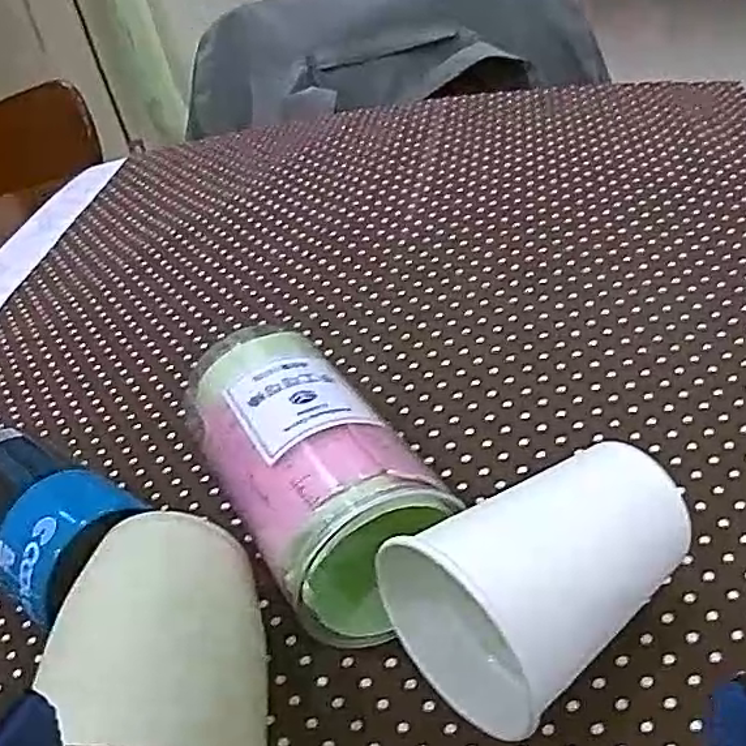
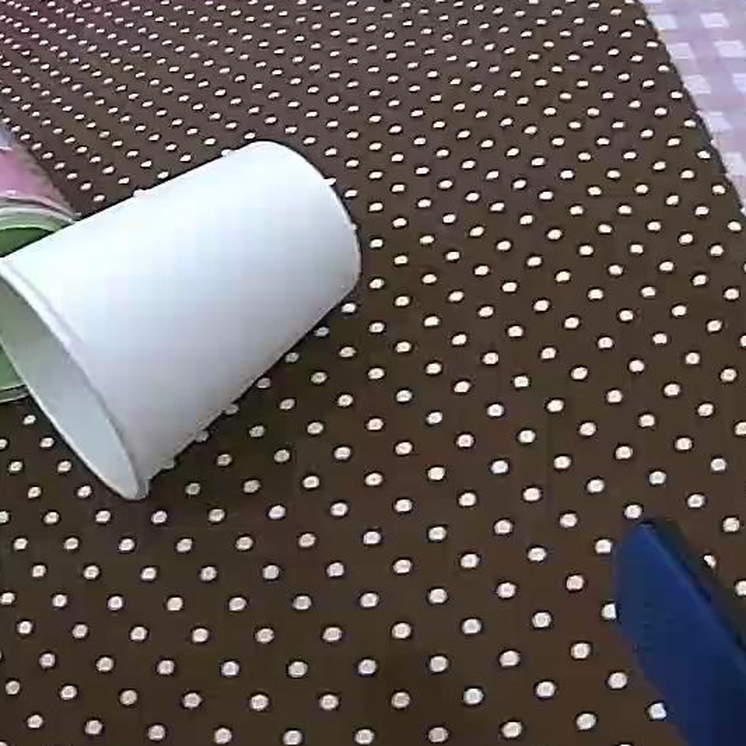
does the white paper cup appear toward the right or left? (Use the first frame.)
right
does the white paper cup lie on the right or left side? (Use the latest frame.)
left
